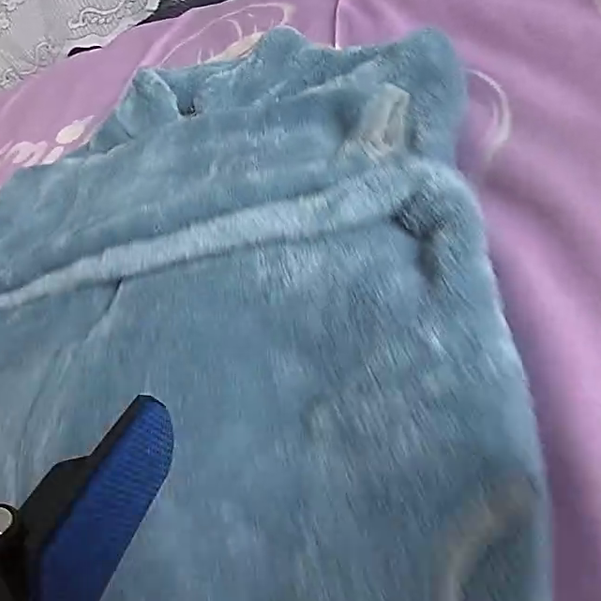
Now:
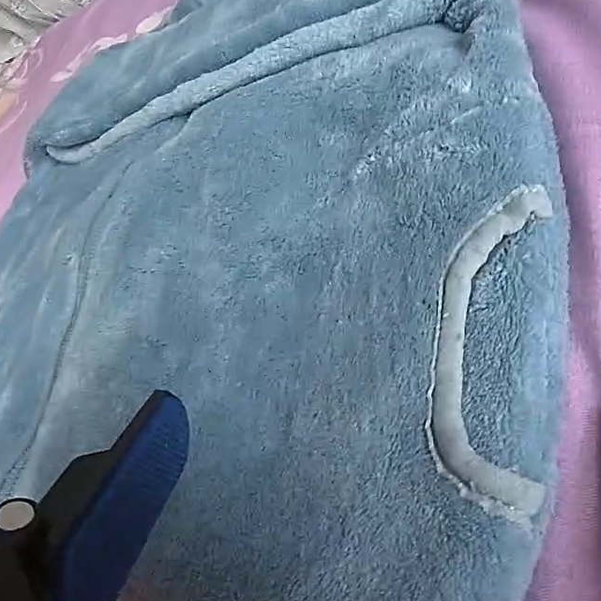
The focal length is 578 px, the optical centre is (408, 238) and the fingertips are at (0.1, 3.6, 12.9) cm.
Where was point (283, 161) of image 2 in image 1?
[233, 387]
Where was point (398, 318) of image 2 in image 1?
out of view
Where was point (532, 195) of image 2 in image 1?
[517, 490]
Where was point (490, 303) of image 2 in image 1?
out of view
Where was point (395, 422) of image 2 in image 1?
out of view
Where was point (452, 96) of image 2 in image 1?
[422, 351]
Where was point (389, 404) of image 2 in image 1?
out of view
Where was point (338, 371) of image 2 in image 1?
out of view
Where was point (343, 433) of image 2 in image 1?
out of view
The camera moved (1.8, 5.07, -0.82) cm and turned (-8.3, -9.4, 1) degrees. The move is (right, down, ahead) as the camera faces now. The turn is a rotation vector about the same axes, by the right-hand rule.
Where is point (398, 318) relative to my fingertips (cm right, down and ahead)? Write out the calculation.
Same point in image 1: out of view, so can't triangulate
Estimated depth ≈ 12.9 cm
Right of the camera = (x - centre x) · depth / focal length = (398 - 408) · 12.9 / 578 = -0.2 cm
Down from the camera = (y - centre y) · depth / focal length = (318 - 238) · 12.9 / 578 = 1.8 cm
From the fingertips = (right, down, depth) - fingertips = (-0.2, 1.8, 12.9) - (0.1, 3.6, 12.9) = (-0.3, -1.8, 0.0) cm
Between the fingers? no
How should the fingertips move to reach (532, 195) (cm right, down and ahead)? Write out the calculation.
Same point in image 1: (517, 490)
Lens distortion: too large to triangulate
Estimated depth ≈ 13.3 cm
Right of the camera = (x - centre x) · depth / focal length = (532 - 408) · 13.3 / 578 = 2.9 cm
Down from the camera = (y - centre y) · depth / focal length = (195 - 238) · 13.3 / 578 = -1.0 cm
From the fingertips = (right, down, depth) - fingertips = (2.9, -1.0, 13.3) - (0.1, 3.6, 12.9) = (2.8, -4.6, 0.4) cm
Between the fingers? no
